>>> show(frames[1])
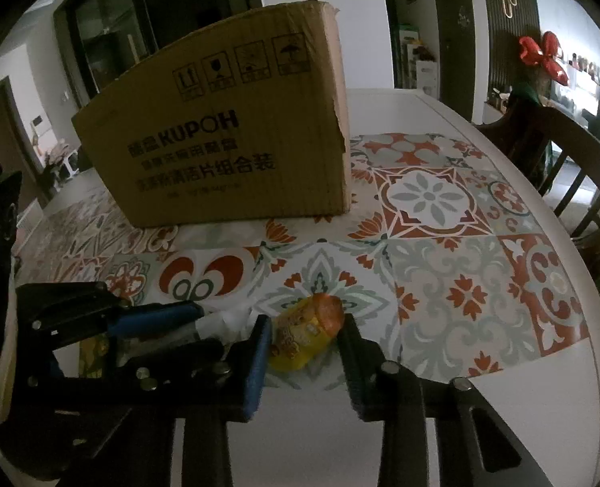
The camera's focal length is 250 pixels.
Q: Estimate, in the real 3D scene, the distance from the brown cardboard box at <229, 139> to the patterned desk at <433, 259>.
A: 6.0 inches.
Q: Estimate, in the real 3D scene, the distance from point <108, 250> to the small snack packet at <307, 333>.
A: 10.2 inches.
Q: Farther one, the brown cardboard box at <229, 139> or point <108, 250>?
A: Point <108, 250>.
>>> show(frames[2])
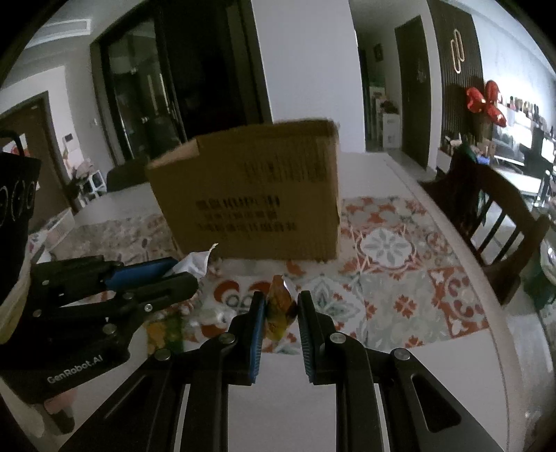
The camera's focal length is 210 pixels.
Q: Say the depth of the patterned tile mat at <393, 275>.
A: 9.0 inches.
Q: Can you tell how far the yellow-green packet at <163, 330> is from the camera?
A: 7.8 inches.
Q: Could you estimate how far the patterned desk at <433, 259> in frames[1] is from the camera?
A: 5.6 inches.
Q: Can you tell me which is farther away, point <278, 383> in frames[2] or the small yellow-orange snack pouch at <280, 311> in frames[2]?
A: Point <278, 383> in frames[2].
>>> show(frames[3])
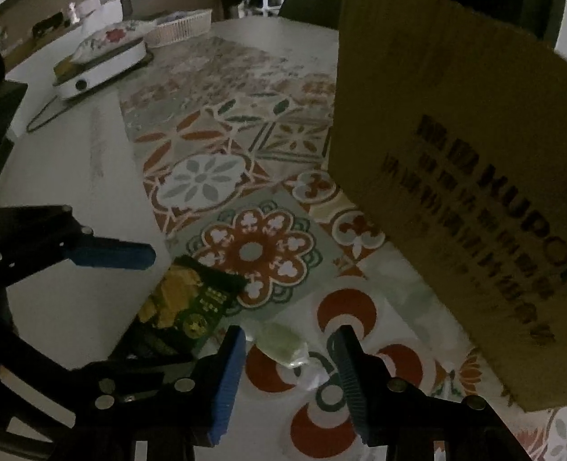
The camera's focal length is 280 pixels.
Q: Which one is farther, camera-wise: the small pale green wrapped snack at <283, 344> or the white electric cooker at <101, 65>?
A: The white electric cooker.
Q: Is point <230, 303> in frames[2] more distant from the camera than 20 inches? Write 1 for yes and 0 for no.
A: 0
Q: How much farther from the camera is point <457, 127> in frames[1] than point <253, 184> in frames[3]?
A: 2.3 inches.
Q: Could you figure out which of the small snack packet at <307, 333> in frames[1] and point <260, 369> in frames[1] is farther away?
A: The small snack packet at <307, 333> in frames[1].
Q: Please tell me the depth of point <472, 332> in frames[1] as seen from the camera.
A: 4.1 inches.
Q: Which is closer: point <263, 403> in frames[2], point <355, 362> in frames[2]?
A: Point <355, 362> in frames[2].
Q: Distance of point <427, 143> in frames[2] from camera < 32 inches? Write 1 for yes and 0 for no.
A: 0
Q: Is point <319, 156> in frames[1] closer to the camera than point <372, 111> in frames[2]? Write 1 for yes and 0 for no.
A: 1
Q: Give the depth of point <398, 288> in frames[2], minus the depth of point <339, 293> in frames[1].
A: 2.8 inches.
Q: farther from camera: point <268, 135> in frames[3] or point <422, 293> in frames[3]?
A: Point <268, 135> in frames[3].
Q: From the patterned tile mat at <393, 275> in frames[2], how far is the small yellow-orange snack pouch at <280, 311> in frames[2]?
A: 7.1 inches.
